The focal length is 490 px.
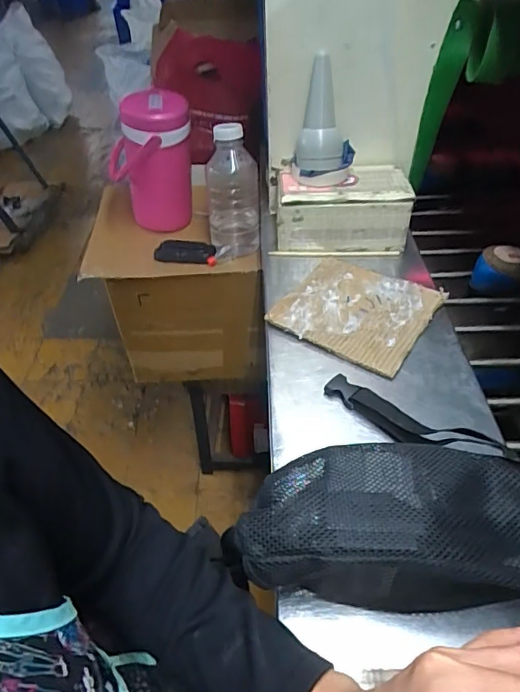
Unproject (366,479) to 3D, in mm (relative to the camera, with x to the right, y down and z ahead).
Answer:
(85, 107, 398)

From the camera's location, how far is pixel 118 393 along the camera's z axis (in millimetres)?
1679

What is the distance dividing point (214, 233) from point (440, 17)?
479 mm

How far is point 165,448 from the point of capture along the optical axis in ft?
5.084

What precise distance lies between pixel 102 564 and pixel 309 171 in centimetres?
58.6

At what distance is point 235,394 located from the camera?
1.164m

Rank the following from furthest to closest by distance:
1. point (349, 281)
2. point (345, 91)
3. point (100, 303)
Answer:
point (100, 303) > point (345, 91) > point (349, 281)

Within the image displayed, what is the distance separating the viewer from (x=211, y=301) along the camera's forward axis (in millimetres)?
925

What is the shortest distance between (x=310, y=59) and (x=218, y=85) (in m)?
0.423

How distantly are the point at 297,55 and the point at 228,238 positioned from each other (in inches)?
13.30

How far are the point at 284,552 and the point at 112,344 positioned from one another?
5.153 ft

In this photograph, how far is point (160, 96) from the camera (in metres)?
0.853

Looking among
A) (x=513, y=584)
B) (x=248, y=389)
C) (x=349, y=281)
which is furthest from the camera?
(x=248, y=389)

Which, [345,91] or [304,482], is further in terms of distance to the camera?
[345,91]

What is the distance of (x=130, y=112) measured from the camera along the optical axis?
0.794m

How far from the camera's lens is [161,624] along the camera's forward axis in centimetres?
31.4

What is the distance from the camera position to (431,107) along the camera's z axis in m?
0.773

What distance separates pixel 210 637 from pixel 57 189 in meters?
2.649

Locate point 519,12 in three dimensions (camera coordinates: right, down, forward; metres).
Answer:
(0.319, -0.411, 0.604)

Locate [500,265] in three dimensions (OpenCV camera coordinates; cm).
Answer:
(35.0, -11.8, 72.0)

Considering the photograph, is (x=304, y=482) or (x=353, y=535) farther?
(x=304, y=482)

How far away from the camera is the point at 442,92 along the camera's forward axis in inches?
30.01

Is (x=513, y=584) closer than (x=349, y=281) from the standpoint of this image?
Yes
